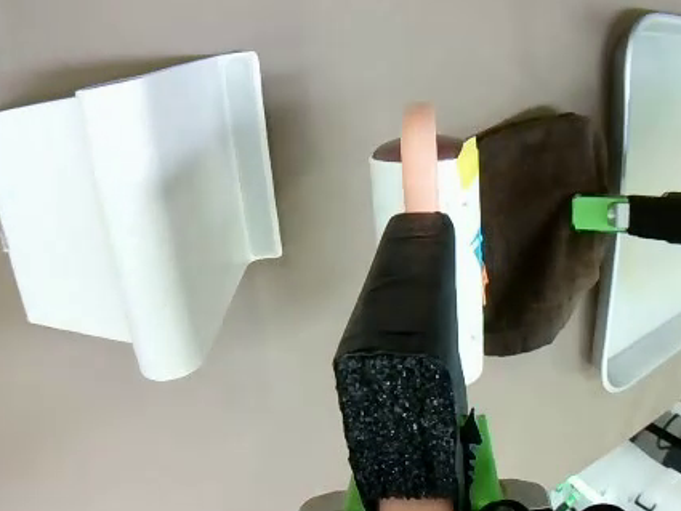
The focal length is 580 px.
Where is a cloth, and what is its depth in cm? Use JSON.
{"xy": [542, 157], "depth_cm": 38.7}
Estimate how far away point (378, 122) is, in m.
0.322
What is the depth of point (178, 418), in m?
0.316
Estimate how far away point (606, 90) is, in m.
0.427
